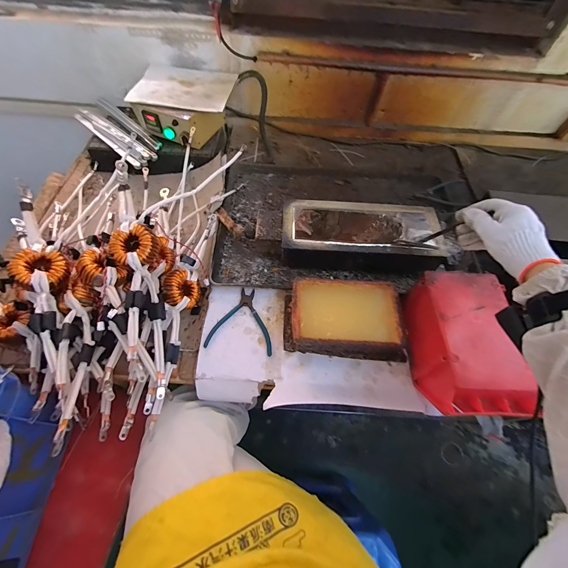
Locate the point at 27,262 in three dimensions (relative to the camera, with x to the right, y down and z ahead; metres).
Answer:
(-0.437, -0.037, 0.483)

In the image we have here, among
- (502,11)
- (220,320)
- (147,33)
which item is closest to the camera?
(220,320)

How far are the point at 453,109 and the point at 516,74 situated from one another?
15.8 centimetres

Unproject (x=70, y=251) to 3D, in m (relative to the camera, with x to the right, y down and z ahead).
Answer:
(-0.448, -0.069, 0.597)

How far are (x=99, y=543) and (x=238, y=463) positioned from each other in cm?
24.2

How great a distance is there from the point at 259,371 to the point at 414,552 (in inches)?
45.78

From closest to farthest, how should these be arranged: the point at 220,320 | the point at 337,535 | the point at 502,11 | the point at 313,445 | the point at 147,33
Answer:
the point at 337,535
the point at 220,320
the point at 502,11
the point at 147,33
the point at 313,445

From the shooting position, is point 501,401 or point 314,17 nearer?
point 501,401

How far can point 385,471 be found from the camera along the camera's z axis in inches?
44.71

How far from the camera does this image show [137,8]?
0.778 m

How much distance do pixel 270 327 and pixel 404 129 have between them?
2.681 feet

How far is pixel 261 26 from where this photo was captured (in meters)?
0.750

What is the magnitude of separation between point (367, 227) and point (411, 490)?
3.749ft

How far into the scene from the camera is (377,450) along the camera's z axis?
117.4cm

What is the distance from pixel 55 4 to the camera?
787 mm

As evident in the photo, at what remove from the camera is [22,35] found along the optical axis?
80.0 cm

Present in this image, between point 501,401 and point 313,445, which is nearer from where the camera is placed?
point 501,401

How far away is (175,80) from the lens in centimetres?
80.2

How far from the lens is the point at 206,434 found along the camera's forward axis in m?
0.496

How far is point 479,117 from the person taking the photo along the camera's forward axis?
35.71 inches

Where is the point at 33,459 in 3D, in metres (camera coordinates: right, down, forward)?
(-0.400, 0.280, 0.454)

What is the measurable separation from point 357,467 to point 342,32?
1.477 meters
